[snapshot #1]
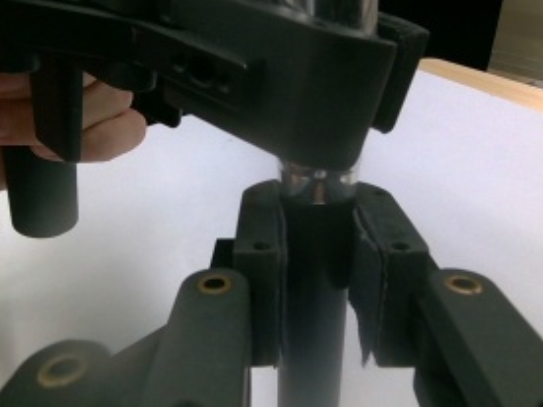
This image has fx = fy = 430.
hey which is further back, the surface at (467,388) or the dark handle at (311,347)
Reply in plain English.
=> The more distant is the dark handle at (311,347).
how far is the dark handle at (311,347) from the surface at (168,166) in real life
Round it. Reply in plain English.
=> I get 0.33m.
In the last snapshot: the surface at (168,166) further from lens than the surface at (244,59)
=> yes
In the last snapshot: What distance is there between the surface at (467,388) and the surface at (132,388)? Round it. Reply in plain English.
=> 0.04m
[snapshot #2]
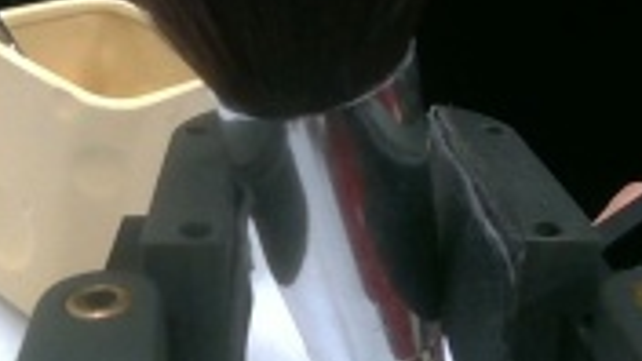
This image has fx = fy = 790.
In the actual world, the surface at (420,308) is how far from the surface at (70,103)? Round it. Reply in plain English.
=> Straight line: 0.19m.
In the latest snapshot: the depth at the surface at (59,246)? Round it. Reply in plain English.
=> It's about 0.28m away.
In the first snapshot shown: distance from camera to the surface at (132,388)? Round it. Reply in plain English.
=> About 0.06m from the camera.
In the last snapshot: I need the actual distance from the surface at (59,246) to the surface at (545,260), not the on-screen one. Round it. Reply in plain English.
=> Straight line: 0.24m.
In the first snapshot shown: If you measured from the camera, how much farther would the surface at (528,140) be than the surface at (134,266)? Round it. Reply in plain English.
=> 0.07m behind.
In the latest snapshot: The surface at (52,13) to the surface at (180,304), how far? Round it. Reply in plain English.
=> My estimate is 0.27m.
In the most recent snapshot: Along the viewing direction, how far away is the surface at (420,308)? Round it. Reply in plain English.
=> 0.09m or so.
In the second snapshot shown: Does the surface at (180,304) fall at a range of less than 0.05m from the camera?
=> no
